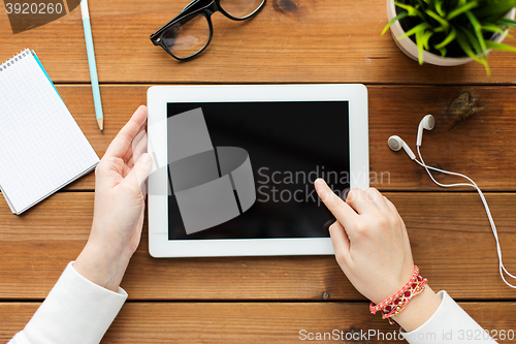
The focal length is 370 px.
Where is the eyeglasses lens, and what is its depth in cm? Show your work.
Location: (188, 36)
Endpoints: (167, 48), (208, 24)
Apparent span = √((208 - 167)² + (48 - 24)²) = 48 px
Physical span ≈ 5.4 cm
Distance from the camera = focal length × physical span / apparent span = 370 × 5.4 / 48 = 41.6 cm
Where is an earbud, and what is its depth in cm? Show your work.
Location: (426, 126)
Endpoints: (416, 145), (430, 115)
Apparent span = √((430 - 416)² + (145 - 115)²) = 33 px
Physical span ≈ 3.7 cm
Distance from the camera = focal length × physical span / apparent span = 370 × 3.7 / 33 = 41.5 cm
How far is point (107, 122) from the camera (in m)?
0.424
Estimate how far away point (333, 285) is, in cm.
41.9
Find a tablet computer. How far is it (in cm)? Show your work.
Location: (251, 166)
Endpoints: (150, 195), (366, 131)
Apparent span = √((366 - 150)² + (195 - 131)²) = 225 px
Physical span ≈ 24.4 cm
Distance from the camera = focal length × physical span / apparent span = 370 × 24.4 / 225 = 40.1 cm
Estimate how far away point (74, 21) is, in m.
0.427
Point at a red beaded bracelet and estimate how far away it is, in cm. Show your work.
Location: (400, 298)
Endpoints: (372, 313), (425, 278)
Apparent span = √((425 - 372)² + (313 - 278)²) = 64 px
Physical span ≈ 6.4 cm
Distance from the camera = focal length × physical span / apparent span = 370 × 6.4 / 64 = 37.0 cm
